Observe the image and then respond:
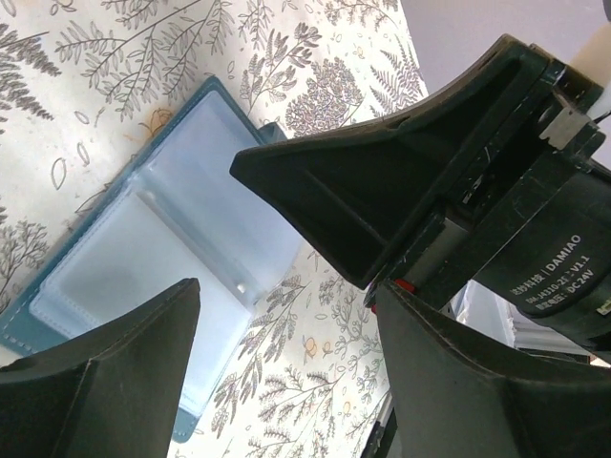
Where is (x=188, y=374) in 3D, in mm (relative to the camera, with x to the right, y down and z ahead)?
(-58, 72, 201)

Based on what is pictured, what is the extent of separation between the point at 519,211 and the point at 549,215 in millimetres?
17

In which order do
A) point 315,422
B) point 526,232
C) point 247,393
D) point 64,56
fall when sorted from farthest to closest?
point 315,422, point 247,393, point 64,56, point 526,232

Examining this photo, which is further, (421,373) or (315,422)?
(315,422)

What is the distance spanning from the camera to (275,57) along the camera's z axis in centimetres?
26.8

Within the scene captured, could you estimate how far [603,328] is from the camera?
0.139 m

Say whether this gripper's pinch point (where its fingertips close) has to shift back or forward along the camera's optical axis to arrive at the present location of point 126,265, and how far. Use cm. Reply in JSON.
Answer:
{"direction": "forward", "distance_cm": 3.1}

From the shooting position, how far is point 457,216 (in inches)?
5.30

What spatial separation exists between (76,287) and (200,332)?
0.067 metres

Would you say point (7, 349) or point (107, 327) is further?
point (7, 349)

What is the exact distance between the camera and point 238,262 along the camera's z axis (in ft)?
0.759

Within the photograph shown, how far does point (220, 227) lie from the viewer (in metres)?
0.223

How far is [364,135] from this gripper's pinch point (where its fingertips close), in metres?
0.061

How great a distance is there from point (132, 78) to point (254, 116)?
0.079 meters

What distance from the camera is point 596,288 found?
0.133 metres

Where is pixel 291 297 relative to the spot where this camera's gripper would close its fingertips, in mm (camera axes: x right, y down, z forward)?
(-3, 24, 117)

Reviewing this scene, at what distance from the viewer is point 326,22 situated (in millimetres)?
315

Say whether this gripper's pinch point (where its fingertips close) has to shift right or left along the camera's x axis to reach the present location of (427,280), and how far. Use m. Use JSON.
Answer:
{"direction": "right", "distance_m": 0.049}

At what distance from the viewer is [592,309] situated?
0.449 ft

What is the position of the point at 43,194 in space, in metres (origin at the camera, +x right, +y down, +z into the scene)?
(-0.101, -0.013, 0.155)

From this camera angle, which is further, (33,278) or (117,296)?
(117,296)

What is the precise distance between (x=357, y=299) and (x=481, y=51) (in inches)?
12.53

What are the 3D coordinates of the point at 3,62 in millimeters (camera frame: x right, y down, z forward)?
(-111, -61, 147)

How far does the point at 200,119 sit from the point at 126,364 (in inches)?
6.32

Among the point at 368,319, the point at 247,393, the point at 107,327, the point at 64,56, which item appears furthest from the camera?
the point at 368,319

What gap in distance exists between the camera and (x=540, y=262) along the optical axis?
13.6 centimetres

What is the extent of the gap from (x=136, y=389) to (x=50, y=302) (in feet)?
0.297
